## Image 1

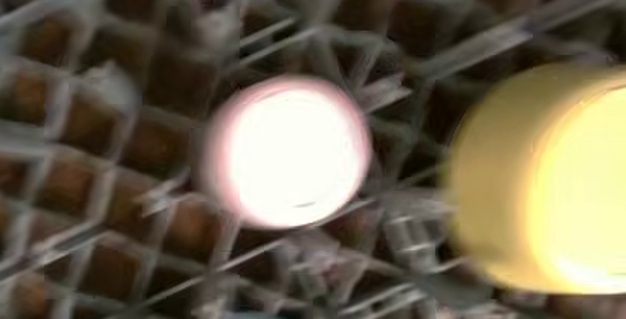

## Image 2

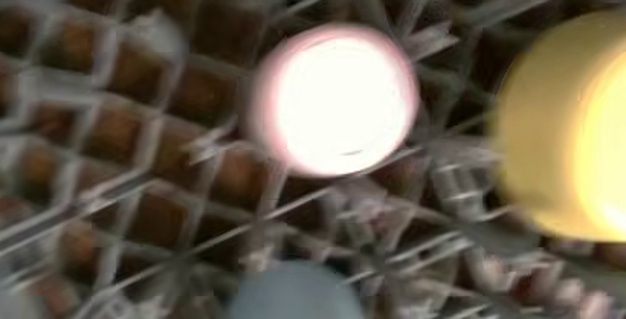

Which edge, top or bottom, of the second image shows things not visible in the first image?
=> bottom
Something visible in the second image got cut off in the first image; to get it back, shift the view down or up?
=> down
